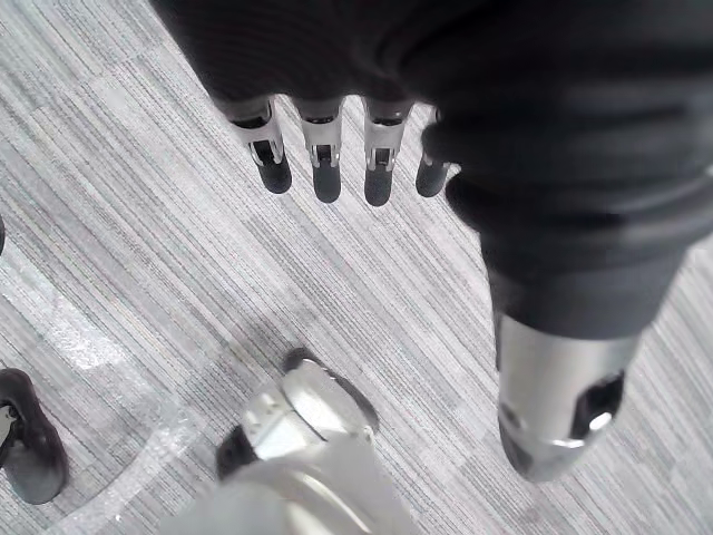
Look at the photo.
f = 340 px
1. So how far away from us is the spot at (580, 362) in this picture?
7.7cm.
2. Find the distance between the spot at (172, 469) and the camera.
50.9cm.
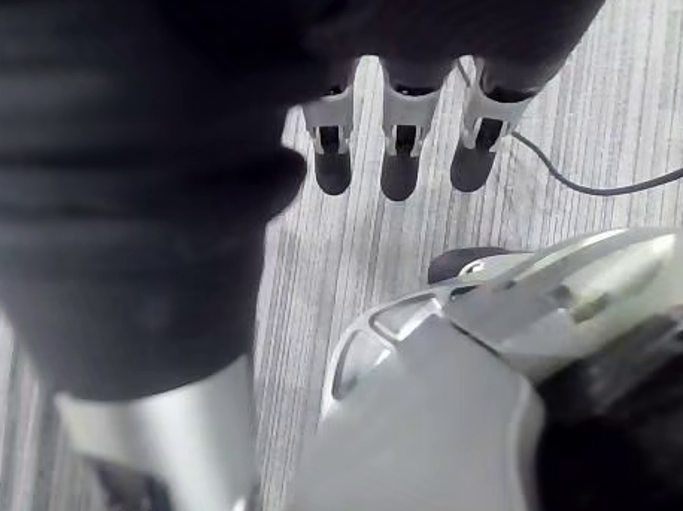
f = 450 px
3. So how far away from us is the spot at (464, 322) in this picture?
13.1cm.
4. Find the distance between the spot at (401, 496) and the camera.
8.8cm.
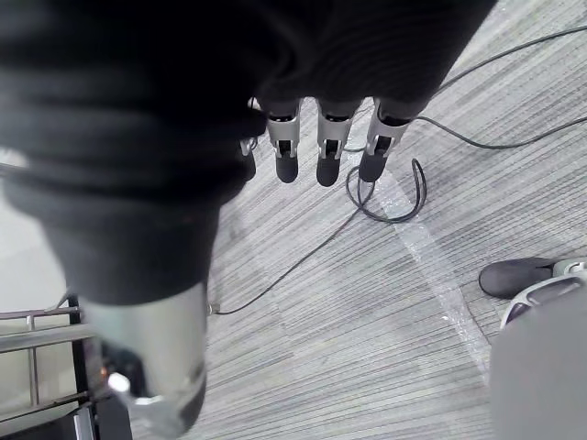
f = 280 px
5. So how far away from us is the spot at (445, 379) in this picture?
52.3cm.
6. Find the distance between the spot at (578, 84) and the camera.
46.4cm.
